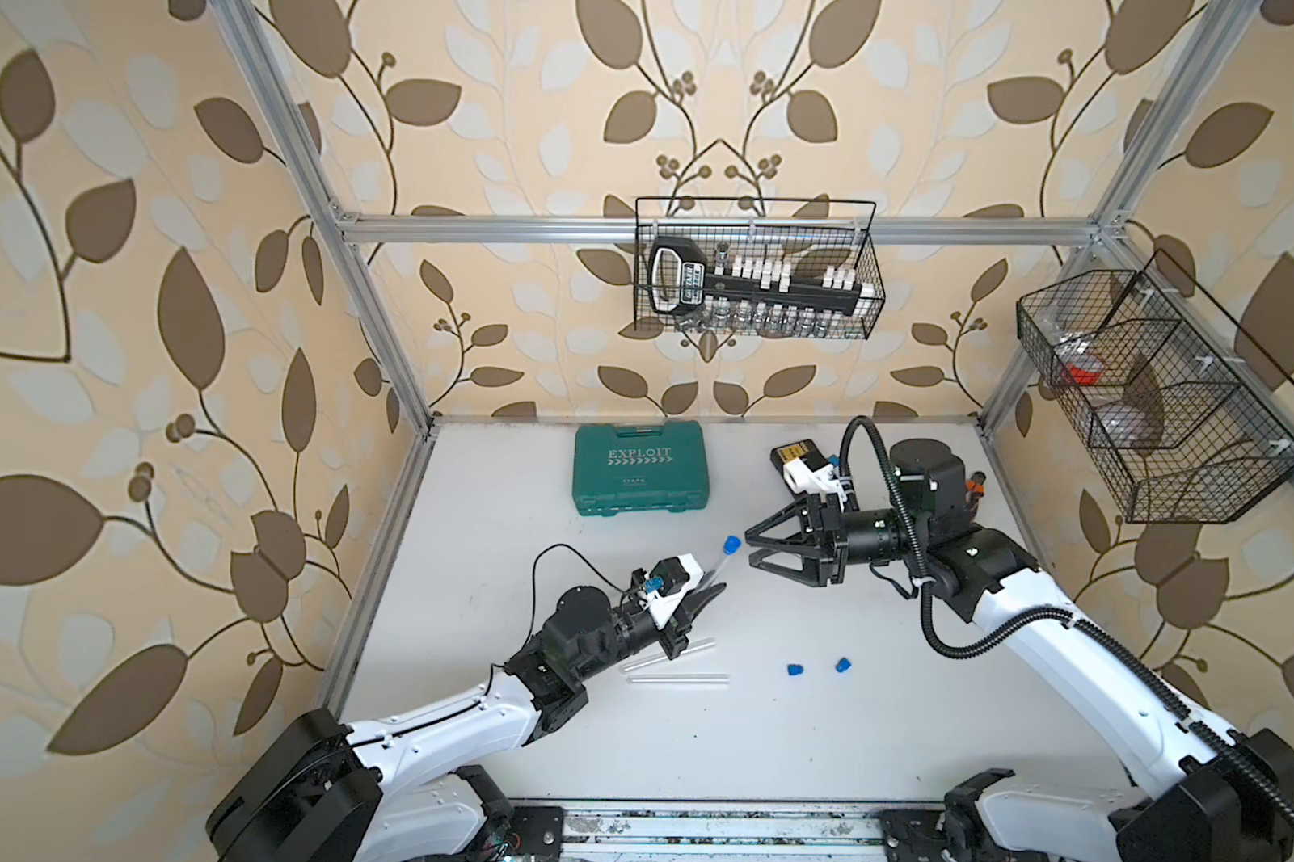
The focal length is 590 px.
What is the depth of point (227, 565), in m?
0.739
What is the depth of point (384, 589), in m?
0.994
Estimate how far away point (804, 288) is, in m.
0.838
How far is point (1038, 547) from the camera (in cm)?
108.8
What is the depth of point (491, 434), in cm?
123.2
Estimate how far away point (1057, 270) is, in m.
1.004
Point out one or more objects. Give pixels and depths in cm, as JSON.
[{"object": "green plastic tool case", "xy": [621, 466], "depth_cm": 108.9}, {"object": "aluminium frame post", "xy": [369, 284], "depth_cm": 102.0}, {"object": "black socket holder rail", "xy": [679, 281], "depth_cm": 86.4}]
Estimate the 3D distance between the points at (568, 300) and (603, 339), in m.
0.105
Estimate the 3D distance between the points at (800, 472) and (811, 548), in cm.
11.8
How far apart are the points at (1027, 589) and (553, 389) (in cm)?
91.5
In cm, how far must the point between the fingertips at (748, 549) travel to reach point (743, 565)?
3.3
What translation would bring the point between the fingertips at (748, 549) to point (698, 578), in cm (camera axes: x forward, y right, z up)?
-2.3, -5.6, -2.8
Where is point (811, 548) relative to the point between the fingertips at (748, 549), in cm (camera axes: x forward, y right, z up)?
-6.6, 5.5, 0.9
